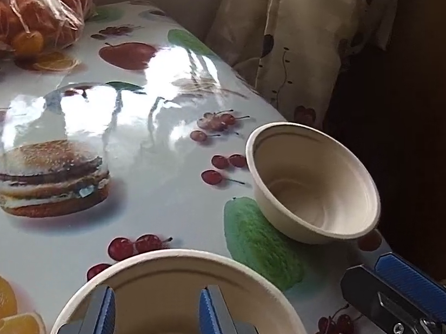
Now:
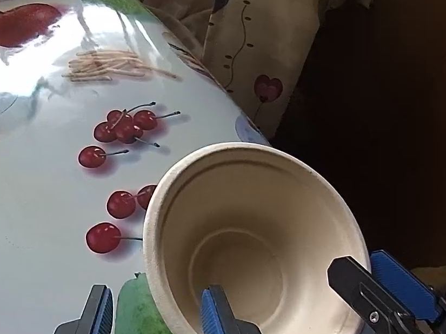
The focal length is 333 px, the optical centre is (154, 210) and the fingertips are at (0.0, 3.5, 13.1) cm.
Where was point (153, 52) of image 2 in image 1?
[226, 81]
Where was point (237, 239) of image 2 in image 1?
[291, 185]
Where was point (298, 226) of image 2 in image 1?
[332, 178]
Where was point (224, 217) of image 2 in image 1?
[281, 169]
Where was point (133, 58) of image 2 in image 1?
[214, 83]
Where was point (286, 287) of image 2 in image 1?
[327, 216]
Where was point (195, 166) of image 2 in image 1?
[267, 132]
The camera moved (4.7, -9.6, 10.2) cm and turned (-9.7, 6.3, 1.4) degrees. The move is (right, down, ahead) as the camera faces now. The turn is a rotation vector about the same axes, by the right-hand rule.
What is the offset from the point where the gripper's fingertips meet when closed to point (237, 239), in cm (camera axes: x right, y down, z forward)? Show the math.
In image 1: (291, 185)
Lens distortion: small
Without the rotation = (291, 185) rotated by (9.7, -6.3, -1.4) degrees = (252, 126)
Disparity in y = 126 - 239 = -113 px
Pixels from centre = 126 - 210 = -84 px
Depth = (focal length · move down - pixels from centre · move ahead) / disparity = (333 · (-9.6) - (-84) · 10.2) / (-113) = (-3196.8 - (-856.8)) / (-113) = -2340 / (-113) = 20.7 cm
Right of the camera = (x - centre x) · depth / focal length = (237 - 154) · 20.7 / 333 = 5.2 cm
Down from the camera = (y - centre y) · depth / focal length = (239 - 210) · 20.7 / 333 = 1.8 cm
Offset = (right, down, depth) - fingertips = (5.2, 1.8, 20.7) - (0.0, 3.5, 13.1) = (5.2, -1.7, 7.6) cm
Between the fingers? no
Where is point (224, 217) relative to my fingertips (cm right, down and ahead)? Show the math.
In image 1: (281, 169)
Lens distortion: small
Without the rotation = (281, 169) rotated by (9.7, -6.3, -1.4) degrees = (243, 110)
Disparity in y = 110 - 217 = -107 px
Pixels from centre = 110 - 210 = -100 px
Depth = (focal length · move down - pixels from centre · move ahead) / disparity = (333 · (-9.6) - (-100) · 10.2) / (-107) = (-3196.8 - (-1020)) / (-107) = -2176.8 / (-107) = 20.3 cm
Right of the camera = (x - centre x) · depth / focal length = (224 - 154) · 20.3 / 333 = 4.3 cm
Down from the camera = (y - centre y) · depth / focal length = (217 - 210) · 20.3 / 333 = 0.4 cm
Offset = (right, down, depth) - fingertips = (4.3, 0.4, 20.3) - (0.0, 3.5, 13.1) = (4.3, -3.1, 7.2) cm
Between the fingers? no
